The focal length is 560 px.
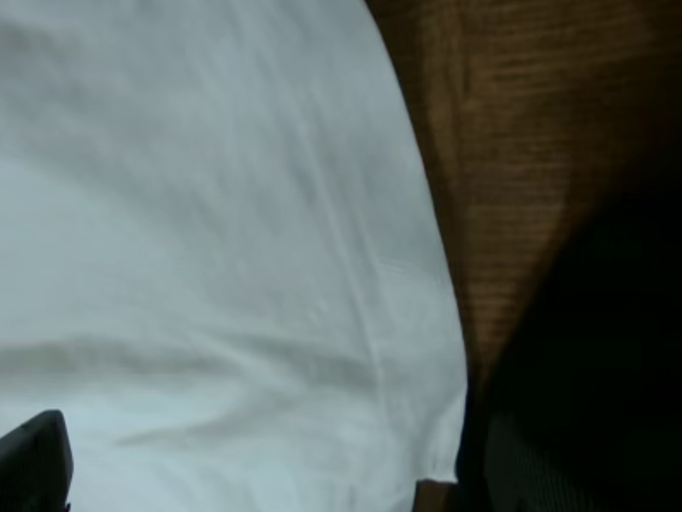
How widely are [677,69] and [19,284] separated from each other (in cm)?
19.0

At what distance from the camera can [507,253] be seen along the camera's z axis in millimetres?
140

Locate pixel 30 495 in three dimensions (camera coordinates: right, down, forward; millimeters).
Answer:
(-44, 34, 76)

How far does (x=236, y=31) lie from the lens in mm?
125

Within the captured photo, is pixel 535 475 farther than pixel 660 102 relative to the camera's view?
No

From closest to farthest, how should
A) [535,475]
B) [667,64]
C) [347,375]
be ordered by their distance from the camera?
[535,475]
[667,64]
[347,375]

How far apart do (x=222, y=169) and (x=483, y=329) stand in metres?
0.081

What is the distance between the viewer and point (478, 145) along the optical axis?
128 mm

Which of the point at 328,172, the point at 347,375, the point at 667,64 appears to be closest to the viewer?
the point at 667,64

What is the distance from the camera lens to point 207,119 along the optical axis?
0.137 m

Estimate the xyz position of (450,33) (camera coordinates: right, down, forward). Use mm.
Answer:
(23, -47, 118)

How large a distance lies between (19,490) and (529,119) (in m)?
0.117

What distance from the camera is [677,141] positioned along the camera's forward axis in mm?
121

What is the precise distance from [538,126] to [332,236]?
0.055 m

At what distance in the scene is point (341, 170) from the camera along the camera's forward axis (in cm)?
13.7

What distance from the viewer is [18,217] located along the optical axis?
6.43 inches

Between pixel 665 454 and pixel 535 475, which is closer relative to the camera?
pixel 535 475

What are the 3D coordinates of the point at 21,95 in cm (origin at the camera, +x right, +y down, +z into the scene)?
(-8.7, -4.4, 14.2)

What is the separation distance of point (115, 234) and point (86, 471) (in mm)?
118

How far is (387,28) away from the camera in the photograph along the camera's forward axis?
12.0 cm

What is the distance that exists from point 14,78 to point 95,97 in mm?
24

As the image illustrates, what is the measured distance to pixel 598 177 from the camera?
0.128 meters

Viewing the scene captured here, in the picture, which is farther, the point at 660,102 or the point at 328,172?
the point at 328,172
